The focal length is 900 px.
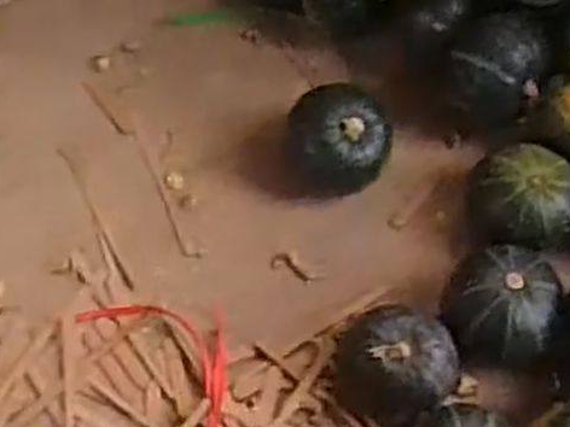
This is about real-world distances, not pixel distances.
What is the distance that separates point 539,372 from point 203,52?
37.8 centimetres

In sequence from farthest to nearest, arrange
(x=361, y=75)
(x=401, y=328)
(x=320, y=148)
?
(x=361, y=75) → (x=320, y=148) → (x=401, y=328)

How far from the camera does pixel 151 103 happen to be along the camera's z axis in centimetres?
73.5

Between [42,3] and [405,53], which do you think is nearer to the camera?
[405,53]

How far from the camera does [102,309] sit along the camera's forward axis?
65.1cm

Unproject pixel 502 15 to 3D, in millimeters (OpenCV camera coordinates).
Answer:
(165, -151, 685)

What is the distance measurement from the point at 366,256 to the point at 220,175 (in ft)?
0.426

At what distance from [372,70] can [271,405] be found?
0.938ft

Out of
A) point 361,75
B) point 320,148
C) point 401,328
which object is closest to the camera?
point 401,328

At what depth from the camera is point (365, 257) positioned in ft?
2.229

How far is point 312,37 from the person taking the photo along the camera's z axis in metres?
0.755

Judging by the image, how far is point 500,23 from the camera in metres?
0.687

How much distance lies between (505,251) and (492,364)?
78mm

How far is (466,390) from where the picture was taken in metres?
0.629

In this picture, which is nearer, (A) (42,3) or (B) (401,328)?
(B) (401,328)

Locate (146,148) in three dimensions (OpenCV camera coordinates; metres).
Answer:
(-0.109, -0.051, 0.717)

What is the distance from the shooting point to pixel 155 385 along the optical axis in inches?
24.83

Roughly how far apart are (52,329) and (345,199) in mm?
236

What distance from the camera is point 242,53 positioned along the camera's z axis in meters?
0.769

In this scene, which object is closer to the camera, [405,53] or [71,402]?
[71,402]

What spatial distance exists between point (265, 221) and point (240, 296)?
0.062 meters

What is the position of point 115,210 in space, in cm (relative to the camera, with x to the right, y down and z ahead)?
(-12.9, -0.2, 69.0)

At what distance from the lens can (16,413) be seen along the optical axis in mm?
617
